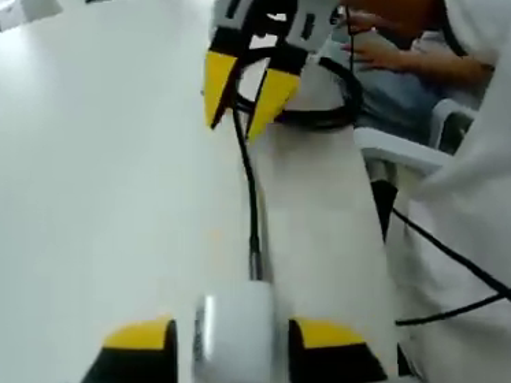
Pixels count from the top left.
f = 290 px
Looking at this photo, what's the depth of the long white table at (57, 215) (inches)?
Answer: roughly 7.1 inches
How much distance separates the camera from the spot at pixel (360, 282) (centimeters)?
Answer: roughly 16.2 centimeters
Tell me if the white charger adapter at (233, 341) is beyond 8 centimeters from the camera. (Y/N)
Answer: Y
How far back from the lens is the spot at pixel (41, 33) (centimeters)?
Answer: roughly 48.8 centimeters
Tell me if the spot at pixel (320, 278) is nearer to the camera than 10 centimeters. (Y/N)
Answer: N
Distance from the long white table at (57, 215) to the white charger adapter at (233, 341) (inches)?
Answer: roughly 6.6 inches
